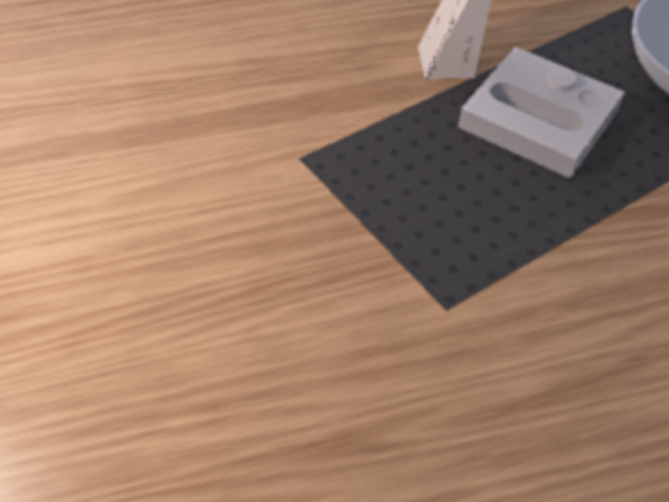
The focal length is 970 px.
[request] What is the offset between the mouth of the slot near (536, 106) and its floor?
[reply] 0.8 inches
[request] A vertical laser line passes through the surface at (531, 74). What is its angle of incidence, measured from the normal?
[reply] 0 deg
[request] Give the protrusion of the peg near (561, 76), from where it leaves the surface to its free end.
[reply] 0.3 inches
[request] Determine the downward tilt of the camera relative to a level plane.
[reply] 50 deg
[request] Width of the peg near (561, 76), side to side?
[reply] 1.0 inches
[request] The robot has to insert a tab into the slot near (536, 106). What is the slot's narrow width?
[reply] 1.2 inches
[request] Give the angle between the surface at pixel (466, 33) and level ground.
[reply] 90 deg
